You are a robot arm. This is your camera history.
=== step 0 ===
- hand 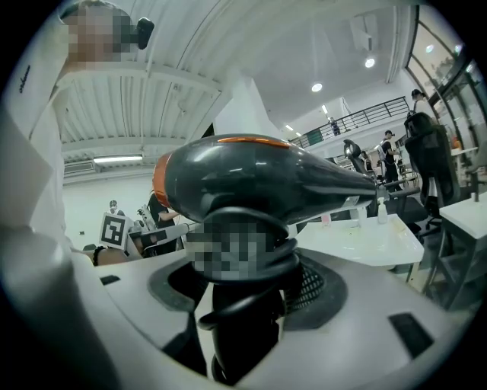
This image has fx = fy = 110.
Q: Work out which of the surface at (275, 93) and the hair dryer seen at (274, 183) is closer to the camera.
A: The hair dryer seen at (274, 183).
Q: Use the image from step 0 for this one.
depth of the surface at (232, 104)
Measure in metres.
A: 1.57 meters.
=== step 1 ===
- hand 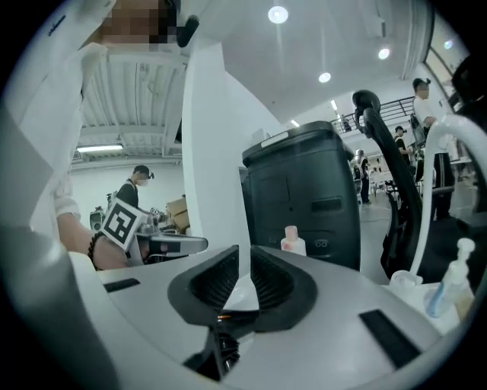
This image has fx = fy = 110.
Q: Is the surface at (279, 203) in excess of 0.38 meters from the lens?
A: Yep.
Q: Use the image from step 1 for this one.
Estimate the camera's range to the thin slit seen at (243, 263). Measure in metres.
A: 0.54 meters.
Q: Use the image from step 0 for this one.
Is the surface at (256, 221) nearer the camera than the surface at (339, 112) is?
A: Yep.
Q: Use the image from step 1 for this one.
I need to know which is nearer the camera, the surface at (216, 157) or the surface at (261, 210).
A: The surface at (216, 157).
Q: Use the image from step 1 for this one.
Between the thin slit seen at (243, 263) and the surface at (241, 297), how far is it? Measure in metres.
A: 0.25 meters.
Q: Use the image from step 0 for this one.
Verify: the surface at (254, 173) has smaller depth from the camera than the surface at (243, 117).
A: Yep.
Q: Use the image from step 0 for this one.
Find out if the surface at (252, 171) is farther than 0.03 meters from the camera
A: Yep.
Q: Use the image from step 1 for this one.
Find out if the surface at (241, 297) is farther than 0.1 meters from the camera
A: Yep.
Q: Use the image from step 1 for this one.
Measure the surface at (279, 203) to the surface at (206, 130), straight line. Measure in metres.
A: 0.49 meters.
